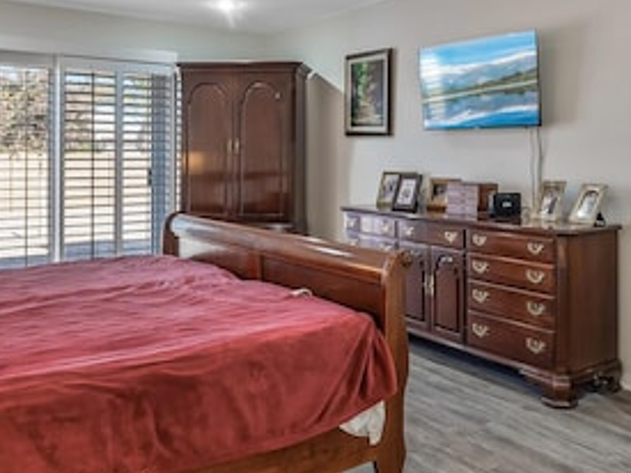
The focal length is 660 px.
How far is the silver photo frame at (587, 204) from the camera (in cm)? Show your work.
Opposite edges: (587, 183), (587, 226)
Physical size: about 23.9 cm
Size in pixels = 226 - 183 = 43 px
Distance from the camera = focal length * physical size / size in pixels = 660 * 23.9 / 43 = 366.8 cm
